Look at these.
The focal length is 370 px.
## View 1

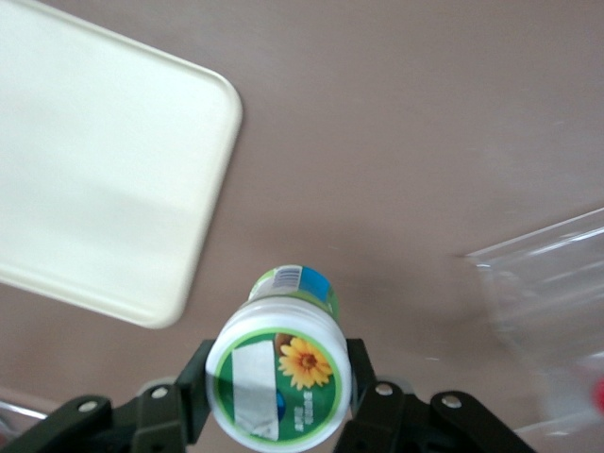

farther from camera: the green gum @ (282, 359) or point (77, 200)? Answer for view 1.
point (77, 200)
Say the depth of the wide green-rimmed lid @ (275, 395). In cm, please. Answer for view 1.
12.9
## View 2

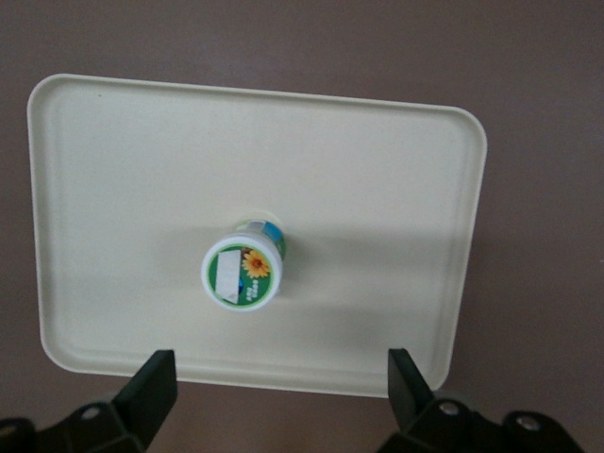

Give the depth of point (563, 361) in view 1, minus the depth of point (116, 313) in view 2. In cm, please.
7.2
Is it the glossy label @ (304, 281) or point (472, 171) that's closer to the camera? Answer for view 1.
glossy label @ (304, 281)
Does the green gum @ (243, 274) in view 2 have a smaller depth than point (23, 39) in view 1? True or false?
true
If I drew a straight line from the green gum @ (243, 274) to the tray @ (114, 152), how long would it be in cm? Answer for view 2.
17.1
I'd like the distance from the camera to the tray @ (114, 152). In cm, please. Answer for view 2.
31.4
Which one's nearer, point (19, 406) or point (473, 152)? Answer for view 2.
point (473, 152)
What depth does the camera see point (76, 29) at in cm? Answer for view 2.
29.8
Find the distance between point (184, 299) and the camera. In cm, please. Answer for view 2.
33.9
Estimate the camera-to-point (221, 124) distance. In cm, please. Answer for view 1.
34.6
